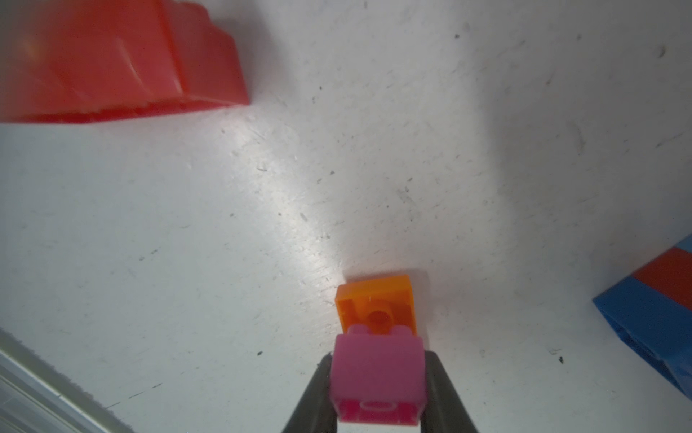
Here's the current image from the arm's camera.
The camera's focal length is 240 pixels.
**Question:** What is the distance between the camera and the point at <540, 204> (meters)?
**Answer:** 0.10 m

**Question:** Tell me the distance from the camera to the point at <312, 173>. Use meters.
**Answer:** 0.09 m

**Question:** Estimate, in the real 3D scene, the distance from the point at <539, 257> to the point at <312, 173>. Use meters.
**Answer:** 0.10 m

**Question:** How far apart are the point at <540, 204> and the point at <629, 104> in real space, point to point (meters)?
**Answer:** 0.04 m

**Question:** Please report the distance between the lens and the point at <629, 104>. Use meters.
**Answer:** 0.09 m

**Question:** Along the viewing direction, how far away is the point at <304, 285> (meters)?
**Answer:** 0.11 m

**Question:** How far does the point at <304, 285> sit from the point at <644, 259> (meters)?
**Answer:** 0.15 m

